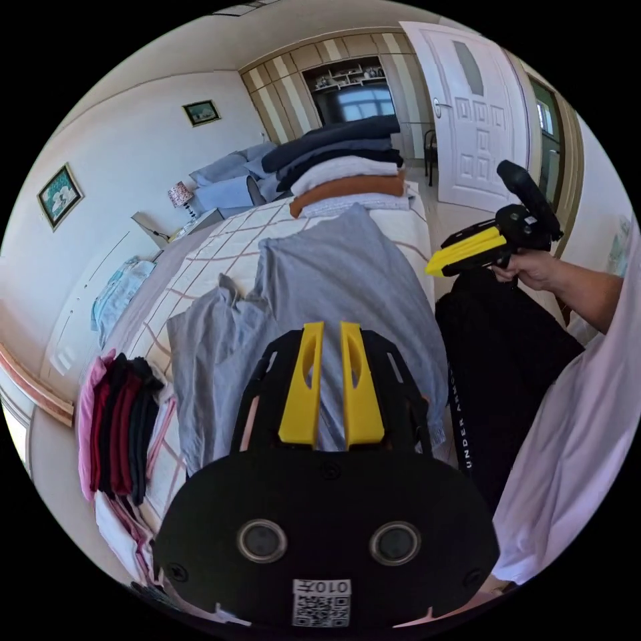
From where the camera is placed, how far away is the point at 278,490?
0.041 meters

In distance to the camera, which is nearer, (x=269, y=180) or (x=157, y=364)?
(x=157, y=364)

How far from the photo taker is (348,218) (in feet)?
1.673

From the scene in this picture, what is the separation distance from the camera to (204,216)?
179.2cm

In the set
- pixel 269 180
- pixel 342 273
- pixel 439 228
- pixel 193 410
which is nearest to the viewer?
pixel 193 410

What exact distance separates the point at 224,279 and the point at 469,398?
2.148 ft

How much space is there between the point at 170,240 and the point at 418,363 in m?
2.624

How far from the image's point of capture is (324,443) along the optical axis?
224mm

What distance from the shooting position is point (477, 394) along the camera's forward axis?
252 millimetres

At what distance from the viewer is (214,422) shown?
26.8 cm

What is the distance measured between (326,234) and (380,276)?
0.228 metres

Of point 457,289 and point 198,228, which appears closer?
point 457,289

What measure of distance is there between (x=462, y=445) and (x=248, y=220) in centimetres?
115.8

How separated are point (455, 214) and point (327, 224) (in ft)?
5.869

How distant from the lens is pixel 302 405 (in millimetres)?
73

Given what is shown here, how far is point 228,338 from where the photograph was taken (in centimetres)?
37.3

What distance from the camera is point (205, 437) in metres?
0.246

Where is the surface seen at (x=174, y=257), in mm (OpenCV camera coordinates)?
(-1045, -492, 1024)

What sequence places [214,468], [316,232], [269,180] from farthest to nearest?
[269,180] → [316,232] → [214,468]

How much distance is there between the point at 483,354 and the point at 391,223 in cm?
40.1

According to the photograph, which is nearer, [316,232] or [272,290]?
[272,290]

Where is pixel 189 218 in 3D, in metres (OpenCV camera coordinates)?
(-1.731, -1.425, 1.833)

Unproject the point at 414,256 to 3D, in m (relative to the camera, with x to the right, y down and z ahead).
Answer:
(0.216, -0.165, 0.390)
